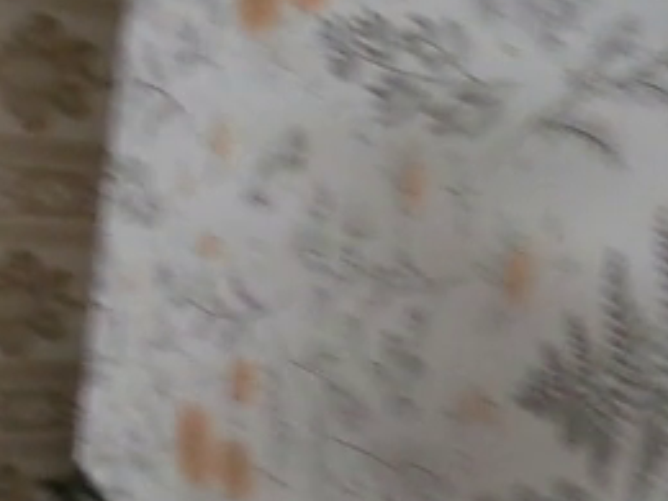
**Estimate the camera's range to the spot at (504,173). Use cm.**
approx. 29.7 cm

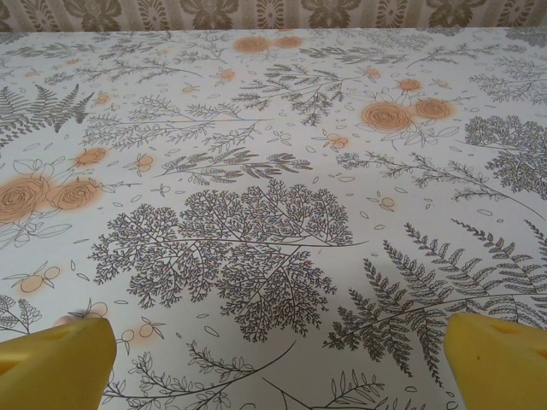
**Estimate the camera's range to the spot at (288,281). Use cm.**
approx. 18.2 cm

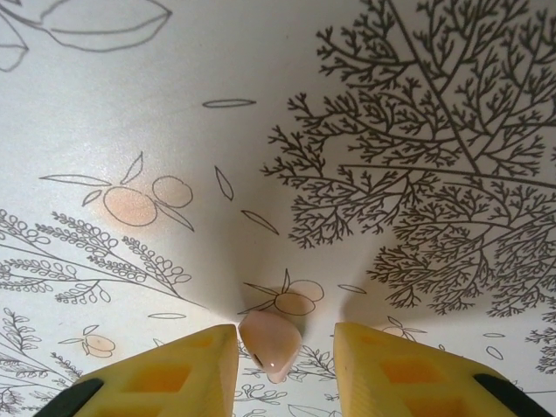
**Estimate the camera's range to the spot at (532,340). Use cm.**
approx. 9.6 cm

